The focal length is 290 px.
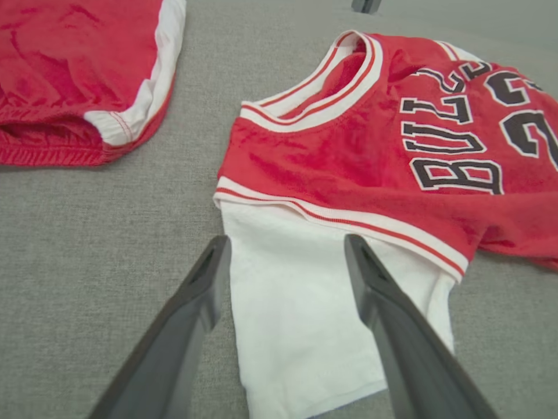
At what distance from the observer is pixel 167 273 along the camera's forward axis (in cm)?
15.6

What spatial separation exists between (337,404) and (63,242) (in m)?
0.168

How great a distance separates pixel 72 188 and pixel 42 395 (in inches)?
4.31

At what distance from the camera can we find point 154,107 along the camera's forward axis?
0.198m

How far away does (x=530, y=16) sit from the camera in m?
0.631

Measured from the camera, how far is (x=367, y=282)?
0.251ft

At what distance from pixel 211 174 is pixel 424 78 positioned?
0.180 metres

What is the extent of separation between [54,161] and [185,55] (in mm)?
137

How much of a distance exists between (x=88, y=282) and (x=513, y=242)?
25.5 cm

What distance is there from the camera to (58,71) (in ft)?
0.697

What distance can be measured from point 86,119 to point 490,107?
0.274 meters

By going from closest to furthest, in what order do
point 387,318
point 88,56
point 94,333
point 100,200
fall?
point 387,318
point 94,333
point 100,200
point 88,56

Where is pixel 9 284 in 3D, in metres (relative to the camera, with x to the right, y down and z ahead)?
(-0.138, 0.038, 0.145)

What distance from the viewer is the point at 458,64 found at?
0.773 ft

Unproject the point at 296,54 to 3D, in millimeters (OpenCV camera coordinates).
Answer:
(16, -144, 268)

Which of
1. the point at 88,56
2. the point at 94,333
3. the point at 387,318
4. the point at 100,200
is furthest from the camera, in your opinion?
the point at 88,56

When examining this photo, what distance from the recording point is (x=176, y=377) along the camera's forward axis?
6.3cm

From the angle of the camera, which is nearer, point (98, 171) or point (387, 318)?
point (387, 318)

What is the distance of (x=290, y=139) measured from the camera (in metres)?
0.198

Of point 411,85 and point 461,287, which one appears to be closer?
point 461,287

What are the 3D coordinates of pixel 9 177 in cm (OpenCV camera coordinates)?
(-16.3, -2.0, 17.4)

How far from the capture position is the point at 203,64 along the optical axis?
0.801ft
